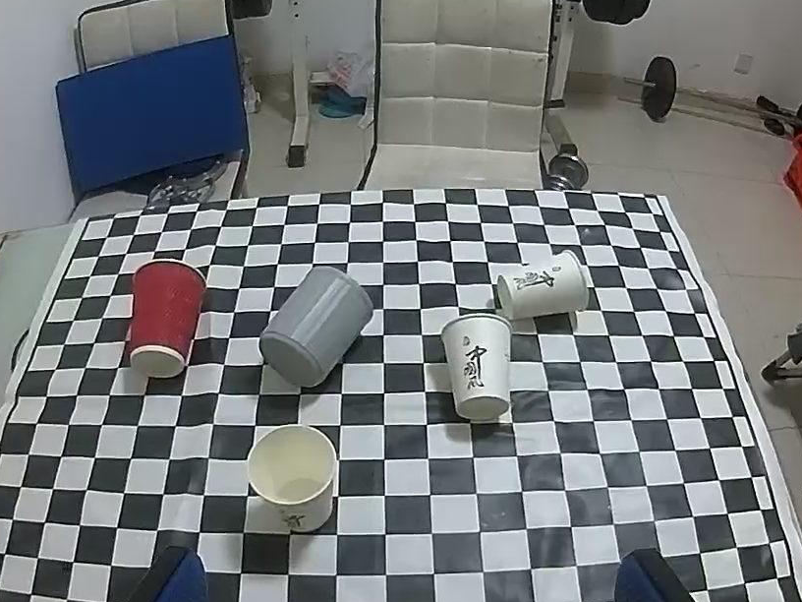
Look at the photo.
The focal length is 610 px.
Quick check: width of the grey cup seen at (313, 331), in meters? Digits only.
0.081

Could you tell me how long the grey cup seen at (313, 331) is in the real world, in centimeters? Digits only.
12.4

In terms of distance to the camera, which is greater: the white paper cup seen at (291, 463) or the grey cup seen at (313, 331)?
grey cup

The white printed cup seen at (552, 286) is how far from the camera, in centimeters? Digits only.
65.9

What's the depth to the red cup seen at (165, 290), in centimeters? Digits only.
62.4

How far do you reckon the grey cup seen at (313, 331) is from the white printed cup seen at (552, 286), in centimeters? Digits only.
26.9

